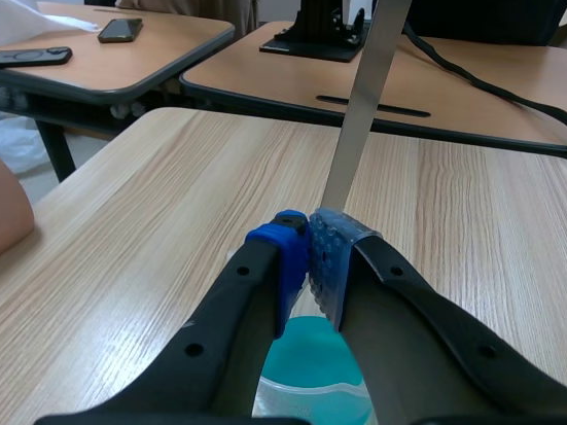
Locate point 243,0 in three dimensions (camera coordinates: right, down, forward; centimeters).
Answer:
(-10.8, -57.0, 107.7)

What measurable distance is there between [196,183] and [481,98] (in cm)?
48.0

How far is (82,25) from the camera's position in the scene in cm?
95.0

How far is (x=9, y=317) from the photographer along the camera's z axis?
0.324m

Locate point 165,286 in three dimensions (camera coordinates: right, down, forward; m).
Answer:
(-0.103, 0.065, 0.351)

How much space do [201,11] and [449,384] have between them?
1.192m

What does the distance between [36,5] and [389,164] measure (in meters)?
0.998

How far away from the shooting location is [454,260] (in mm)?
376

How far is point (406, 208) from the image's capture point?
0.436 metres

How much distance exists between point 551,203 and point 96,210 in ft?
1.623

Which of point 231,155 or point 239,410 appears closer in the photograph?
point 239,410

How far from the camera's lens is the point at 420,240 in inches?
15.64

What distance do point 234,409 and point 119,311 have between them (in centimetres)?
29.0

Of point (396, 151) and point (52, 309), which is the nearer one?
point (52, 309)

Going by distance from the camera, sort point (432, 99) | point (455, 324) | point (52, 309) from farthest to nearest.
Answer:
point (432, 99)
point (52, 309)
point (455, 324)

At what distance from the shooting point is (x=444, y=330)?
0.072 metres

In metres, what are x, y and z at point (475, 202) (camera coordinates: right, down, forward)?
(0.210, -0.011, 0.445)

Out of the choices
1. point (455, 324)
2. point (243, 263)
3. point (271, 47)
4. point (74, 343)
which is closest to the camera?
point (455, 324)

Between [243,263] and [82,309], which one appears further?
[82,309]

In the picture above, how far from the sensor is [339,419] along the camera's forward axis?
0.220 metres

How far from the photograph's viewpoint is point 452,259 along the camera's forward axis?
0.377 metres

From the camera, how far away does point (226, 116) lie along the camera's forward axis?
1.991 ft
